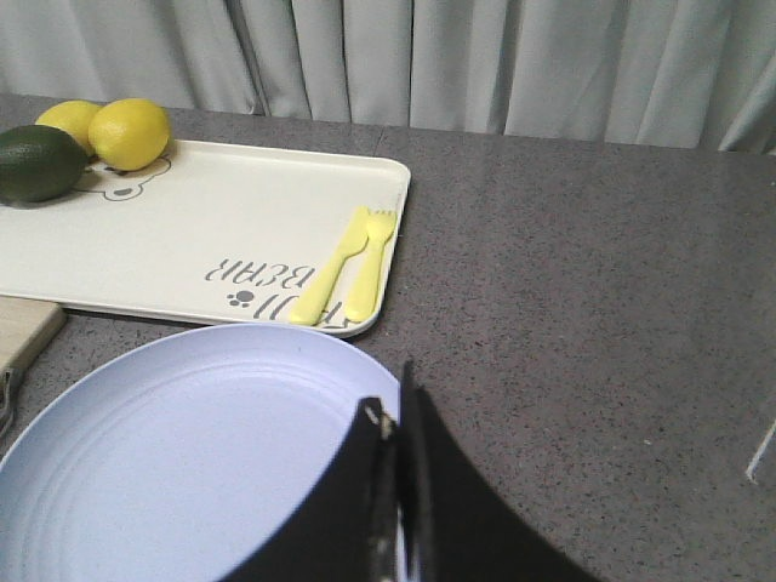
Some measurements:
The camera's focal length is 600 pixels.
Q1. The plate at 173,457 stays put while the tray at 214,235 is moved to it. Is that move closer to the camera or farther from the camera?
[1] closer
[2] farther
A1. [1] closer

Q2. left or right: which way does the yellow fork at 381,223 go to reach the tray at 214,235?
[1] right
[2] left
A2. [2] left

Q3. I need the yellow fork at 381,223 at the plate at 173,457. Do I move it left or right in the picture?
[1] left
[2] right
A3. [1] left

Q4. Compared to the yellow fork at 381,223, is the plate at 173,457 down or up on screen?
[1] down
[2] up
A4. [1] down

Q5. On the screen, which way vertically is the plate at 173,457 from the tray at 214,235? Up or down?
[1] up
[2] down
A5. [2] down

